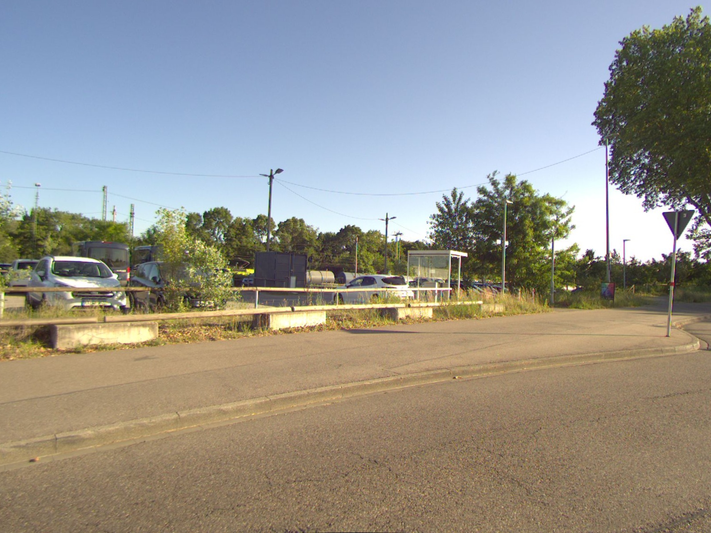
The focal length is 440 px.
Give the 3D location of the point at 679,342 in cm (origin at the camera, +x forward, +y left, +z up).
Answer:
(1008, -750, -169)

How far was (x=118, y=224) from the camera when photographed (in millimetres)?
37552

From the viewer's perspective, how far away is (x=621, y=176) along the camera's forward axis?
1792 inches

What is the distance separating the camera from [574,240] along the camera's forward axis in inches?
981

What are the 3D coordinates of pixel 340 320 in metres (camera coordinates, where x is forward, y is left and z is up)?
(10.94, 0.37, -1.28)

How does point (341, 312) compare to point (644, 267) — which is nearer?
point (341, 312)

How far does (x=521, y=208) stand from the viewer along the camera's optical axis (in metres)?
22.9

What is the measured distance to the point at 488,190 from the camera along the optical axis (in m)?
23.8

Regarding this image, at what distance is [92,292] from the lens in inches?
415

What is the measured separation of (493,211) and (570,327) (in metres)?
15.1

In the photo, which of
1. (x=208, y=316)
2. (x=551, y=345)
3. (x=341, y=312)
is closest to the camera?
(x=551, y=345)

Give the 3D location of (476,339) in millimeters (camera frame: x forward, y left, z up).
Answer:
(8994, -2497, -1446)

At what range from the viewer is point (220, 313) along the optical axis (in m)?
10.4

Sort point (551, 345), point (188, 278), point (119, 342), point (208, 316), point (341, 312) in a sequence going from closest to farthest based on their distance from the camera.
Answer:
point (119, 342) < point (551, 345) < point (208, 316) < point (188, 278) < point (341, 312)

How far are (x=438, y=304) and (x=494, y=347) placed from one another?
6.89m

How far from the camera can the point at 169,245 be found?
11.2 m

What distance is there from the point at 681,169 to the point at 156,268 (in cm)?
3921

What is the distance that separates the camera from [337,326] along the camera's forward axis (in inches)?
404

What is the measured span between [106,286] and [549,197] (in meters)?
20.2

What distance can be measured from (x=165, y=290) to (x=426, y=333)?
6.66 metres

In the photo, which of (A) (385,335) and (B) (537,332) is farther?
(B) (537,332)

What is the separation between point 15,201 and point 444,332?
9.54 meters

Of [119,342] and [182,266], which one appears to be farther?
[182,266]
